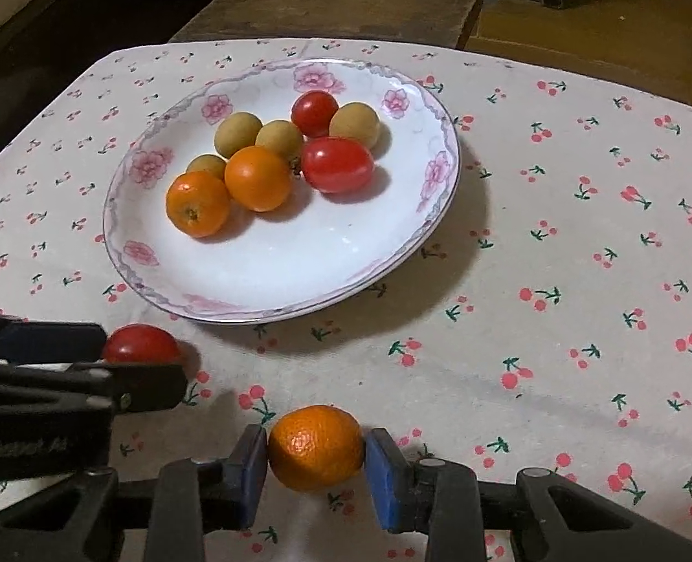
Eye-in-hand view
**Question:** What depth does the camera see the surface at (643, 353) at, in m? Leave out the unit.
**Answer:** 0.186

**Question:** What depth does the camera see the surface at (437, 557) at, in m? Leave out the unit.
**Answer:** 0.061

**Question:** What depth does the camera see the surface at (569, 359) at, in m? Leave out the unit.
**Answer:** 0.192

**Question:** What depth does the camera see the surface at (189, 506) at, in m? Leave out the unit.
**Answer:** 0.073

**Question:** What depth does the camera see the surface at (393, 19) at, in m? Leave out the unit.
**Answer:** 0.374

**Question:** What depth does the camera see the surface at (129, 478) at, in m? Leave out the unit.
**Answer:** 0.190

